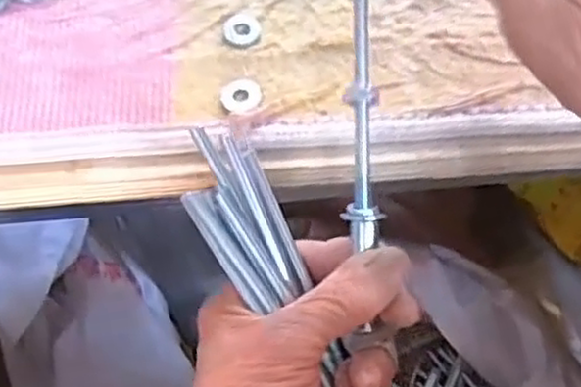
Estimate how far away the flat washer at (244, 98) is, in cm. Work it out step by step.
Opposite edges: (220, 96), (263, 96)
Actual size ≈ 2.1 cm
Size in the image = 263 − 220 = 43 px
Focal length ≈ 740 px
Depth = focal length × actual size / size in the image = 740 × 2.1 / 43 = 36.1 cm
